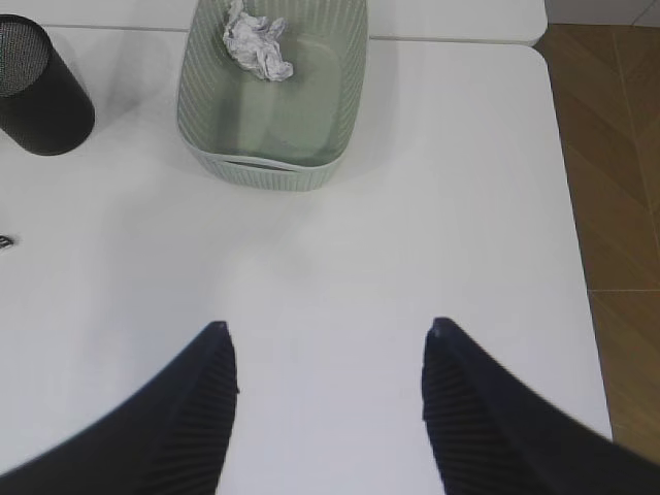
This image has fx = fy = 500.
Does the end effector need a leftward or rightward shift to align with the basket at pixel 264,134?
left
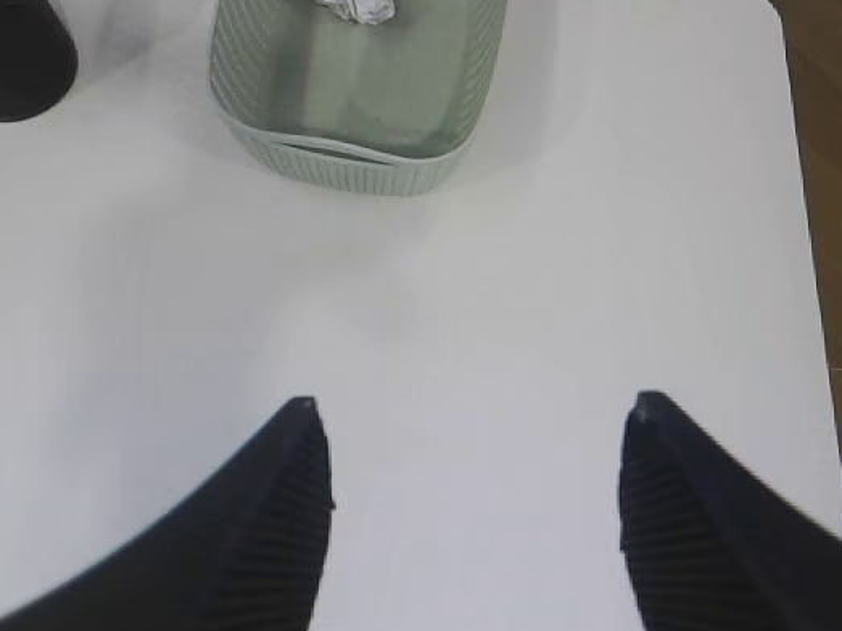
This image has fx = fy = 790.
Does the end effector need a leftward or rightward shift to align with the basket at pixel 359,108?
left
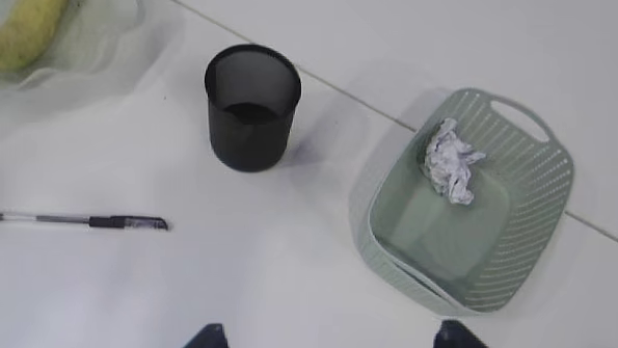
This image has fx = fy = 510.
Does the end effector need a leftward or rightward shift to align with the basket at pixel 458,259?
right
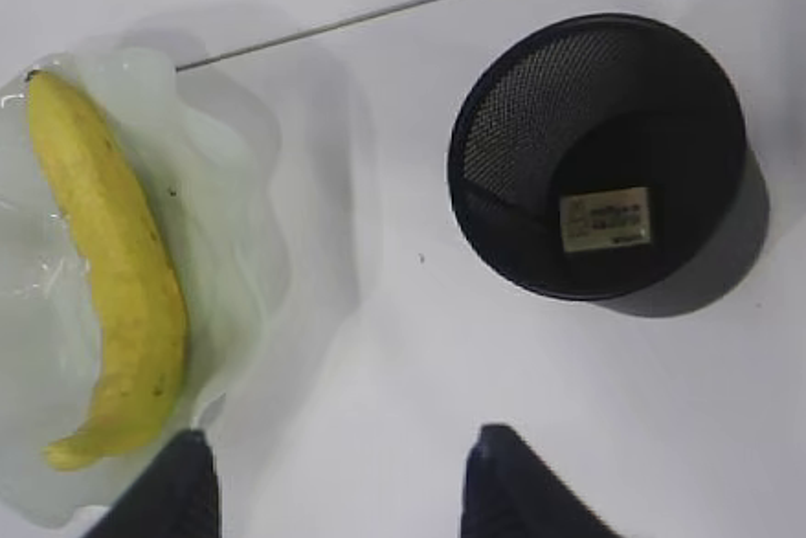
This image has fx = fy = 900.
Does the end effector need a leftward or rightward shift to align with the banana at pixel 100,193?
left
